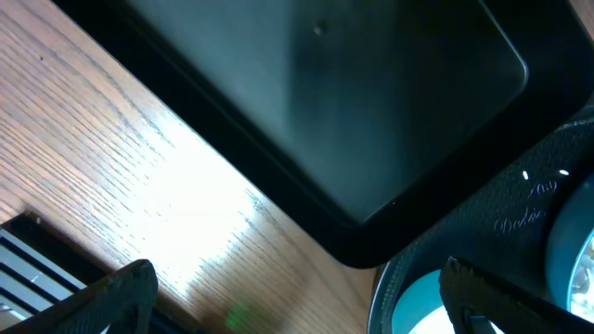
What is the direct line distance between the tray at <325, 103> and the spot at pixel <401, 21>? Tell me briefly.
About 0.069m apart.

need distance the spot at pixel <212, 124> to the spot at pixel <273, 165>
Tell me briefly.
I get 0.050m.

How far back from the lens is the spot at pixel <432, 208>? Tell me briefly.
Close to 0.202m.

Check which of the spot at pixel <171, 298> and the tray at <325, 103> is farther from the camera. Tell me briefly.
The more distant is the spot at pixel <171, 298>.

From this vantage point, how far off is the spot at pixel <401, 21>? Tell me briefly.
0.189m or so.

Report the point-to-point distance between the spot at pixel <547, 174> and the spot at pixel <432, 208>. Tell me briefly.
I get 0.097m.

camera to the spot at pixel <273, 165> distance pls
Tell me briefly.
Approximately 0.214m.

